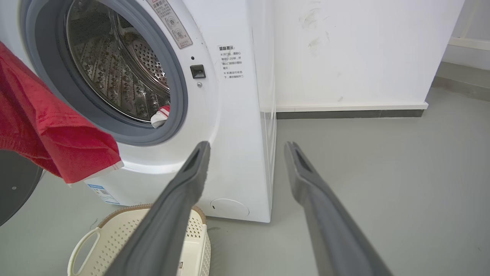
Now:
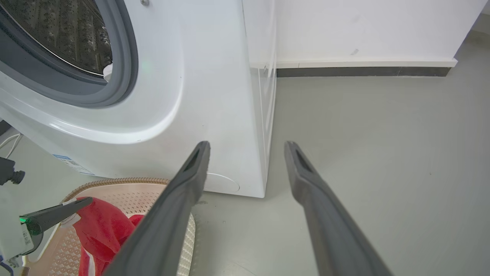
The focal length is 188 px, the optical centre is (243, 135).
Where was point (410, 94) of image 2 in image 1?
[391, 132]
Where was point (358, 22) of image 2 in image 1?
[341, 77]
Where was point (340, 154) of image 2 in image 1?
[334, 184]
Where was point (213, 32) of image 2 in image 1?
[240, 102]
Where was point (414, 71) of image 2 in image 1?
[393, 113]
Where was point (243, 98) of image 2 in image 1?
[256, 139]
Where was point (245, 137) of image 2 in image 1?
[256, 167]
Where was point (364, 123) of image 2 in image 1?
[353, 158]
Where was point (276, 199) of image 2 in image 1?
[281, 224]
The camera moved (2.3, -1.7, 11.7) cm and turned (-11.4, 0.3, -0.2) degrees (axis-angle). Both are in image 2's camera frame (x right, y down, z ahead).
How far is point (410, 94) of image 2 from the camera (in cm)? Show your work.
Same point in image 1: (391, 132)
Lens distortion: too large to triangulate
Depth by eye: about 68.6 cm
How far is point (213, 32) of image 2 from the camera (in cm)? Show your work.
Same point in image 1: (240, 102)
Lens distortion: small
With the camera's turn undone = (240, 102) rotated by (11.4, -0.3, 0.2) degrees = (239, 61)
Disparity in y = 61 - 32 = 29 px
Pixels from centre = 61 - 135 = -74 px
Depth = (focal length * move down - pixels from centre * move ahead) / disparity = (188 * (-1.7) - (-74) * 11.7) / 29 = (-319.6 - (-865.8)) / 29 = 546.2 / 29 = 18.8 cm
